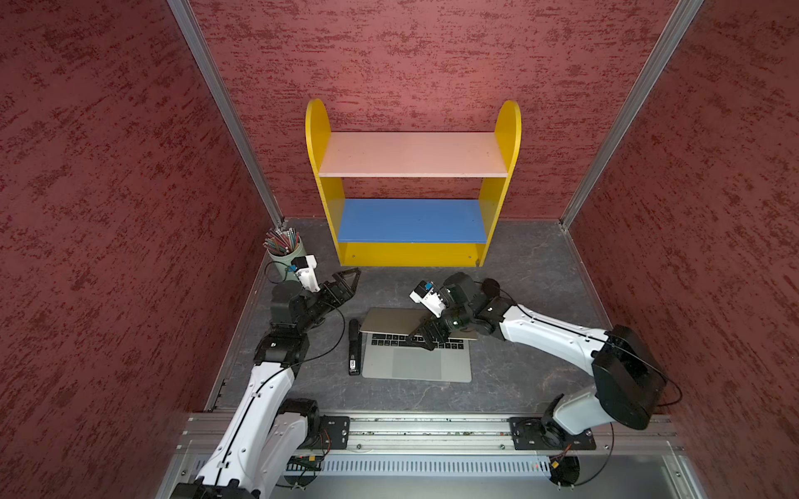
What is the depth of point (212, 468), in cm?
40.7
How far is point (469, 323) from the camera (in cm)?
65.6
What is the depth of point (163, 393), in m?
0.687
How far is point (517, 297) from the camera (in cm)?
101.1
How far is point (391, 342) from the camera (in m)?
0.899
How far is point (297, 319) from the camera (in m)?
0.588
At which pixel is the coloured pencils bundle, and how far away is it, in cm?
(282, 242), 98.5 cm
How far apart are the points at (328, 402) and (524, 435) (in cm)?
50.5
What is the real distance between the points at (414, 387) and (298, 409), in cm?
31.0
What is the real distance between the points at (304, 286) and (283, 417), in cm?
27.3
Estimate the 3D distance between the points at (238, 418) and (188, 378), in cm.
44.3
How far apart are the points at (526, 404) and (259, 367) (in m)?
0.672
